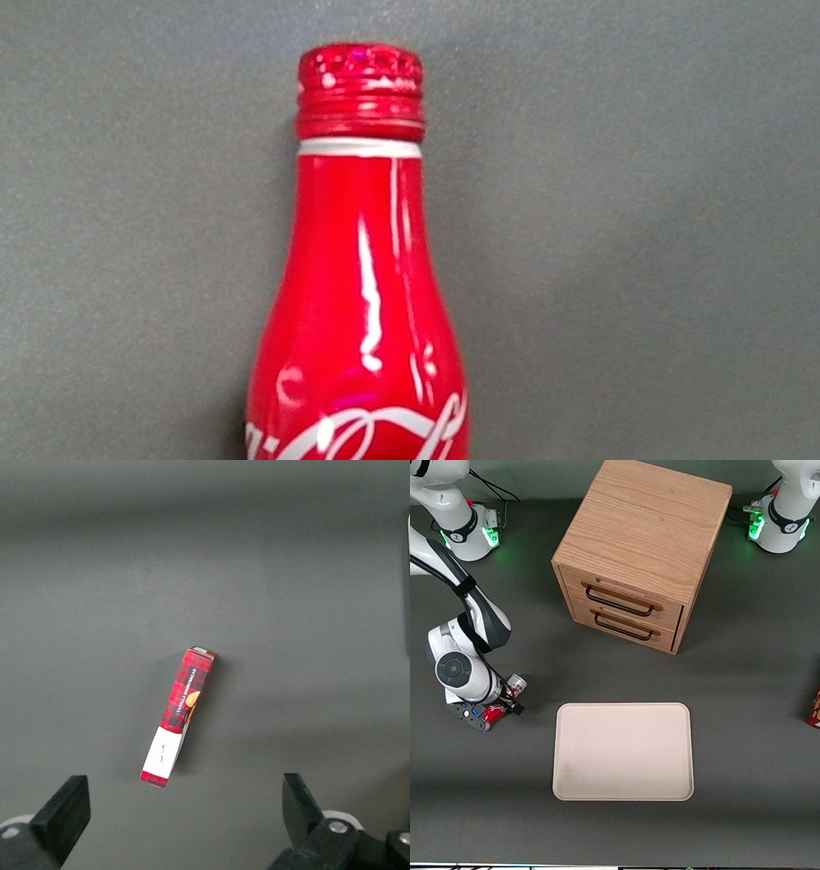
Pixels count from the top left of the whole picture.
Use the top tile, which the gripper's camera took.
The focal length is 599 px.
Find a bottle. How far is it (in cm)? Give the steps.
Location: (362, 385)
Edge pixels: (256, 361), (460, 361)
Size in pixels = 460 - 256 = 204 px
True size ~ 4.3 cm
Distance = focal length * true size / size in pixels = 599 * 4.3 / 204 = 12.6 cm
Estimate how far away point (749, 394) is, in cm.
17.5
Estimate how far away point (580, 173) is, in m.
0.160
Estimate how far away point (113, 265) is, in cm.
15.4
